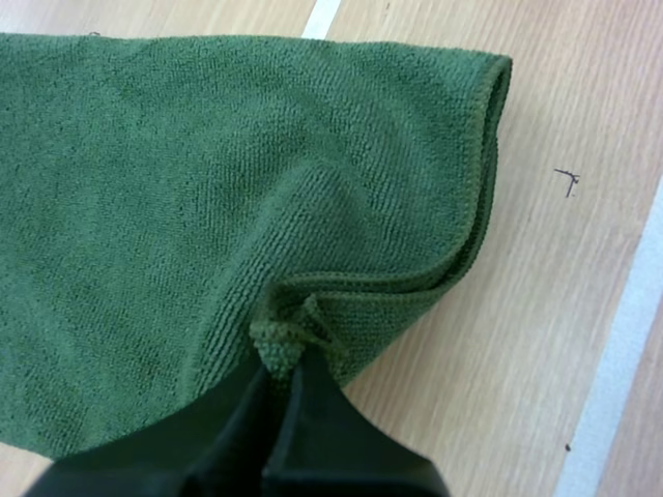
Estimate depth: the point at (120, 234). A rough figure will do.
18 centimetres
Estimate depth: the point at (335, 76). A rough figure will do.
15 centimetres
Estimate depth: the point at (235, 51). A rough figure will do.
17 centimetres
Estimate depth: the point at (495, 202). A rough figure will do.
16 centimetres
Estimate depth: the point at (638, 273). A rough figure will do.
15 centimetres
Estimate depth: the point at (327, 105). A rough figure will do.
15 centimetres
